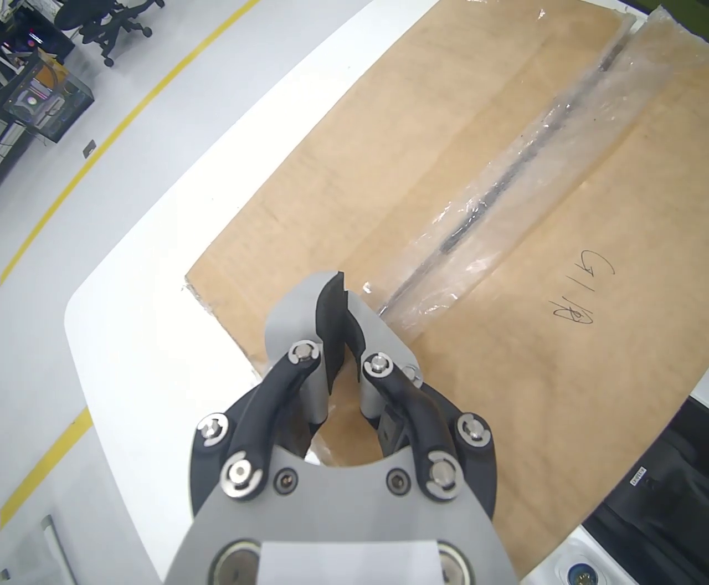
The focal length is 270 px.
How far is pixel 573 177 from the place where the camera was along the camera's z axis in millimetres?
123

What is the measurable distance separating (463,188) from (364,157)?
6.2cm

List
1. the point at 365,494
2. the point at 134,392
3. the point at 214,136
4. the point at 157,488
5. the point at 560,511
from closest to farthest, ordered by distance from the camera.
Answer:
the point at 365,494
the point at 560,511
the point at 157,488
the point at 134,392
the point at 214,136

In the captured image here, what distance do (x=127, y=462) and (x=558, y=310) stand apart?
53.0 centimetres

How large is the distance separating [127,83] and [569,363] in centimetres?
275.8

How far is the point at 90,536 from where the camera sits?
1033mm

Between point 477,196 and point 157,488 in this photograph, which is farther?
point 157,488

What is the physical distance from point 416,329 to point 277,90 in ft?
1.58

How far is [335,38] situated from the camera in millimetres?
415

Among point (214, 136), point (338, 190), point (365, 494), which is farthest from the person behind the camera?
point (214, 136)

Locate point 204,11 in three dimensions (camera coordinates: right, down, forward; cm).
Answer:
(-99.7, -200.7, 168.8)

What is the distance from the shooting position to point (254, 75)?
138.0 cm

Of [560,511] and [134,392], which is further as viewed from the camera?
[134,392]

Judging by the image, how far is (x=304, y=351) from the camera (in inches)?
3.54

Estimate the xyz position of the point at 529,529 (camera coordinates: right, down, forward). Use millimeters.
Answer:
(79, 100, 104)

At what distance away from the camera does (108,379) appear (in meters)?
0.40

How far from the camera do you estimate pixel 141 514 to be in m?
0.33

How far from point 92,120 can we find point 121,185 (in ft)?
2.75

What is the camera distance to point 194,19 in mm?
1692

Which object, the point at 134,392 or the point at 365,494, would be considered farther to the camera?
the point at 134,392

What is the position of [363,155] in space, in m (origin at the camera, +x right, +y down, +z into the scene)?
(0.012, -0.086, 0.161)

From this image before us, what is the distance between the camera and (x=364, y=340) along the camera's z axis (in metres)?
0.10

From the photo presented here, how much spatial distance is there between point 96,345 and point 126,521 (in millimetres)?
1154
